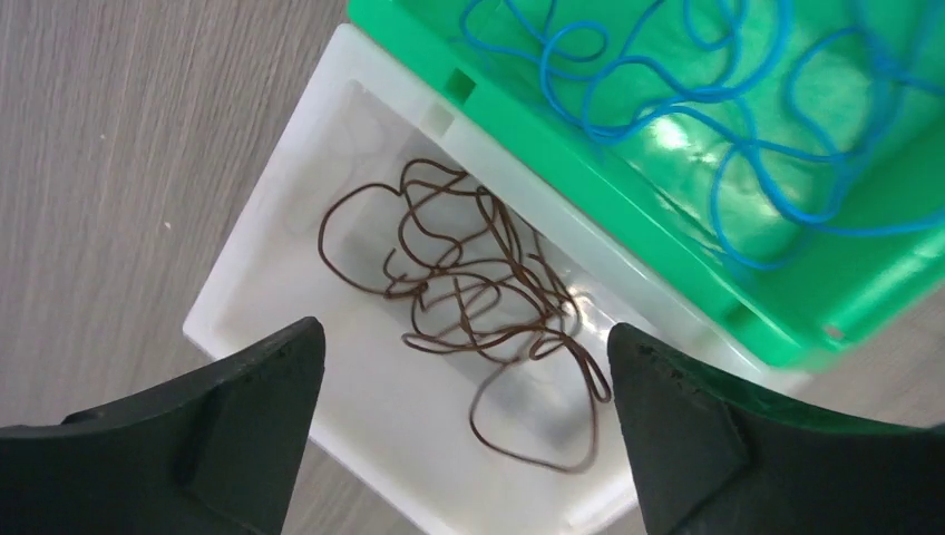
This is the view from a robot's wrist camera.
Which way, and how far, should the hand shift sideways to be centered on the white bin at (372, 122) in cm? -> Left: 2.8 centimeters.
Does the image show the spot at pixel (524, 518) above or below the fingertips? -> Below.
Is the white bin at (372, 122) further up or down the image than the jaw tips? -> Up.
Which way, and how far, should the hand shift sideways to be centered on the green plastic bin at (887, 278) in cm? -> Right: 12.2 centimeters.
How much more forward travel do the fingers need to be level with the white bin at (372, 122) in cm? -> 4.8 centimeters.
